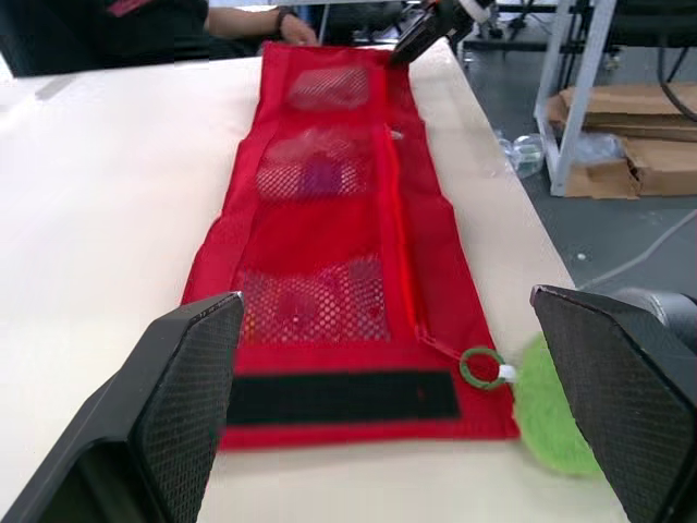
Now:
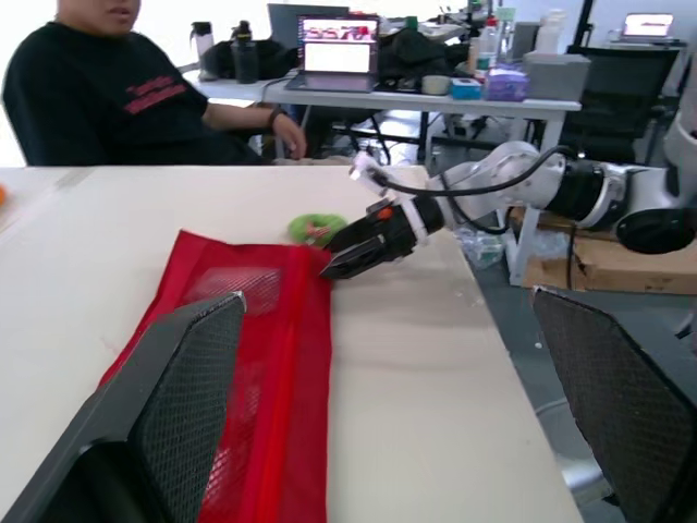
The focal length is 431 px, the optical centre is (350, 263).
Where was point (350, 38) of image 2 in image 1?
out of view
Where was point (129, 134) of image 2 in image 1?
[118, 41]
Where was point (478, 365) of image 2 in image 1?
[505, 239]
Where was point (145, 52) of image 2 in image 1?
out of view
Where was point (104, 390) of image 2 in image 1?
on the gripper
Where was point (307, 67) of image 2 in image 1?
out of view
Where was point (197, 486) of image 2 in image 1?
on the gripper
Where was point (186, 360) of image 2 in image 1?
on the gripper
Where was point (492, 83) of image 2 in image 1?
out of view
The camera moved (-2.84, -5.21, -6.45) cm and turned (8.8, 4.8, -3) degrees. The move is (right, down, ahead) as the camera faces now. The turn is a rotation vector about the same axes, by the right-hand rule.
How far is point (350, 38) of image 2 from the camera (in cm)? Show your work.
Match in image 1: out of view, so can't triangulate
Depth by eye: about 150.2 cm
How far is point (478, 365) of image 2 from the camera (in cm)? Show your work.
Match in image 1: (505, 239)
Lens distortion: small
Without the rotation = (505, 239) rotated by (-8.8, -4.8, 3) degrees = (465, 312)
Disparity in y = 312 - 365 = -53 px
Pixels from centre = 312 - 263 = 49 px
Depth = (focal length * move down - pixels from centre * move ahead) / disparity = (431 * (-5.21) - 49 * (-6.45)) / (-53) = (-2245.51 - (-316.05)) / (-53) = -1929.46 / (-53) = 36.4 cm
